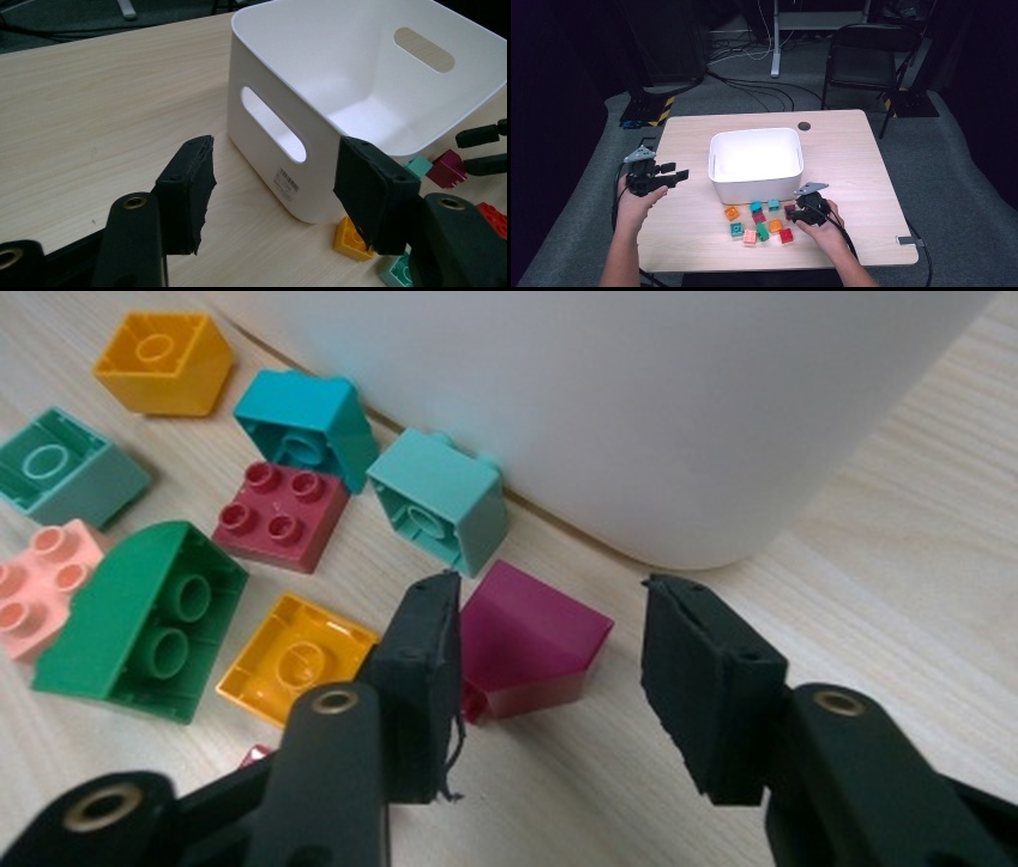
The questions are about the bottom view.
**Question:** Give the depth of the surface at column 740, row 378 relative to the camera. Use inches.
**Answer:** roughly 3.2 inches

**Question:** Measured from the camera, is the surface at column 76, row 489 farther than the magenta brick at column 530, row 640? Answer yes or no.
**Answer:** yes

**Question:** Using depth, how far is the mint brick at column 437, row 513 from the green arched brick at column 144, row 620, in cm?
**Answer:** roughly 7.5 centimeters

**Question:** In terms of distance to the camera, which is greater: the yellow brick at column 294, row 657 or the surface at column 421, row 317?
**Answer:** the yellow brick at column 294, row 657

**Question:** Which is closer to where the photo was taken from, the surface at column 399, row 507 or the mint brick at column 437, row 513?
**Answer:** the mint brick at column 437, row 513

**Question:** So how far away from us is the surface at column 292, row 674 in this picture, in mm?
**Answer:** roughly 138 millimeters

